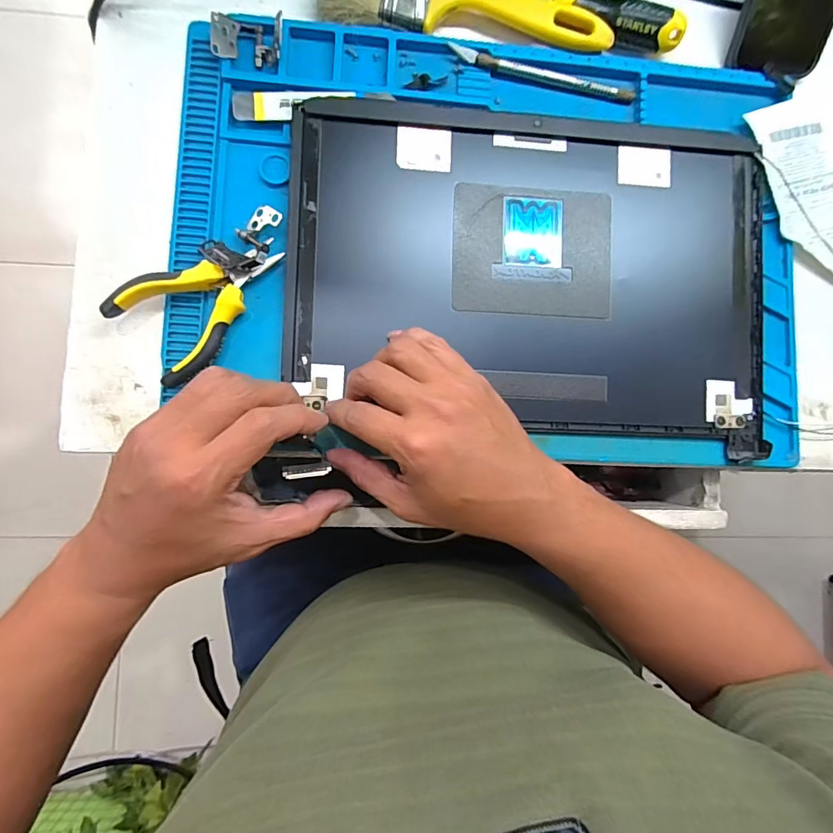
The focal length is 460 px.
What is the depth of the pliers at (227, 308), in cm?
31.9
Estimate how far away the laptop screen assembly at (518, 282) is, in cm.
34.8
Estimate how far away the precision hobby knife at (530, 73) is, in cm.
36.1
